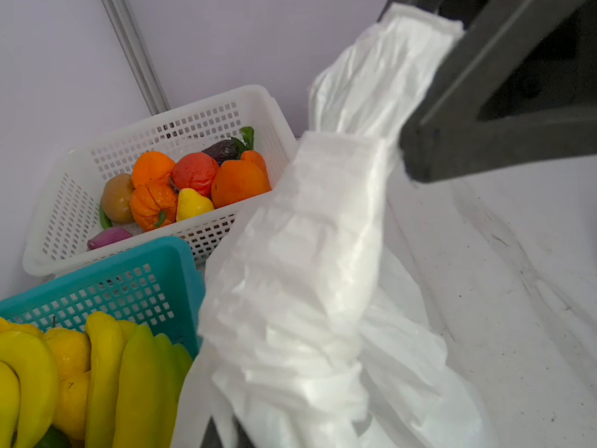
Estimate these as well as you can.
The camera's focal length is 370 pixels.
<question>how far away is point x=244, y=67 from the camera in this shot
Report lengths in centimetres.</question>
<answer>65.8 centimetres</answer>
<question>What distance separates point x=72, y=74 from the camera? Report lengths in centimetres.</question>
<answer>55.4 centimetres</answer>
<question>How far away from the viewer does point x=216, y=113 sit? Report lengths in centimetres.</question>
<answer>59.1 centimetres</answer>
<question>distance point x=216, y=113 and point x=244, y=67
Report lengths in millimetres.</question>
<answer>120 millimetres</answer>
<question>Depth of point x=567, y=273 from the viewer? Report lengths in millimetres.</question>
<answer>427 millimetres</answer>
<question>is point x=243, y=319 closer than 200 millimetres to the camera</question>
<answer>yes</answer>
